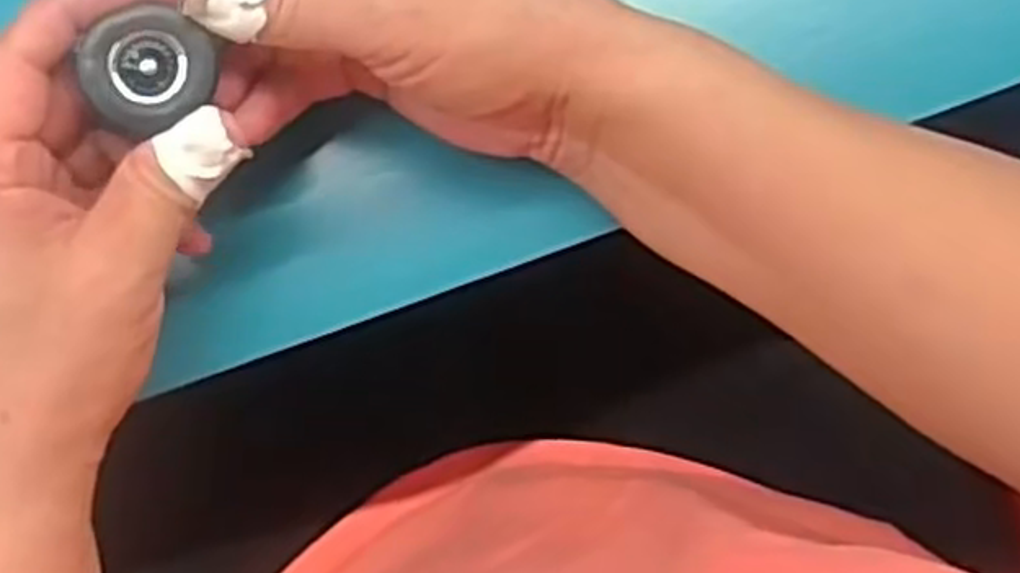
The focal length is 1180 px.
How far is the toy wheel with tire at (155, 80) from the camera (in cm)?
33.0
